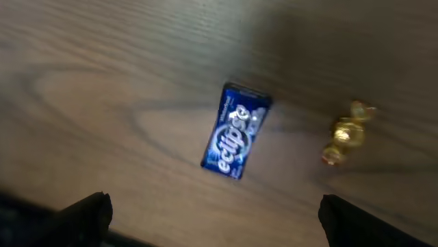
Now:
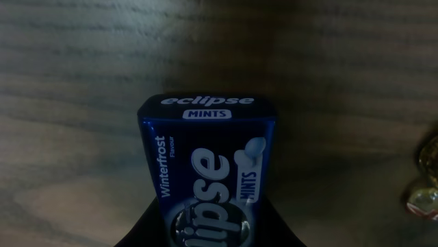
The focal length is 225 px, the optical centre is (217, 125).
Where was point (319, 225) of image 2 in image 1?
[281, 160]
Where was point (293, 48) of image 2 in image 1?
[282, 74]
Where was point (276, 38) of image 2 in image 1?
[276, 69]
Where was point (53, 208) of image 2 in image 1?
[158, 123]
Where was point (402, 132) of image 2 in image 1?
[323, 120]
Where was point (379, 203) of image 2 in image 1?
[311, 154]
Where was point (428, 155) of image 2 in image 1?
[332, 132]
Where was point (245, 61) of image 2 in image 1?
[262, 75]
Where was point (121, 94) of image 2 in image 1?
[209, 77]
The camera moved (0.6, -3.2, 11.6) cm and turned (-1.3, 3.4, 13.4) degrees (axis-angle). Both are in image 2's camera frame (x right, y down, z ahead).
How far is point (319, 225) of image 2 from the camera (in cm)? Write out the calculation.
In image 1: (281, 160)
Lens distortion: small
Without the rotation = (281, 160) rotated by (1.3, -3.4, -13.4) degrees = (272, 140)
Parallax in y = 140 - 225 = -85 px
Pixels from centre = 140 - 125 = 15 px
Depth = (focal length * move down - pixels from centre * move ahead) / parallax = (225 * (-3.2) - 15 * 11.6) / (-85) = (-720 - 174) / (-85) = -894 / (-85) = 10.5 cm
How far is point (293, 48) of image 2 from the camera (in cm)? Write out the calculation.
In image 1: (282, 74)
Lens distortion: small
Without the rotation = (282, 74) rotated by (1.3, -3.4, -13.4) degrees = (254, 57)
Parallax in x = 254 - 293 = -39 px
Pixels from centre = 254 - 217 = 37 px
Depth = (focal length * move right - pixels from centre * move ahead) / parallax = (225 * 0.6 - 37 * 11.6) / (-39) = (135 - 429.2) / (-39) = -294.2 / (-39) = 7.5 cm
